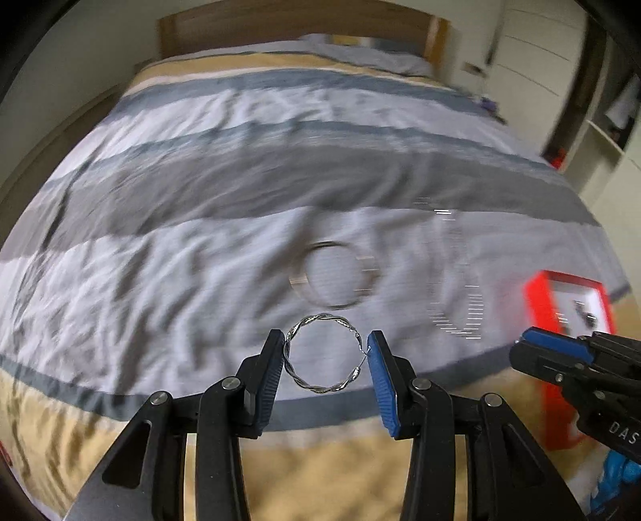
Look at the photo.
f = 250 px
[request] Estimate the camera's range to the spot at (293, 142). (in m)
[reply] 0.342
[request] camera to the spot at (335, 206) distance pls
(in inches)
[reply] 10.4
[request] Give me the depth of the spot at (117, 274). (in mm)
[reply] 188
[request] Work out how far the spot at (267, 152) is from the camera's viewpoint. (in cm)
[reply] 32.0
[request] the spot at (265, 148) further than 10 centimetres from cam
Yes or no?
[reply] Yes
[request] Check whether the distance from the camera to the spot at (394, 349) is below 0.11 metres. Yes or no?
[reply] No
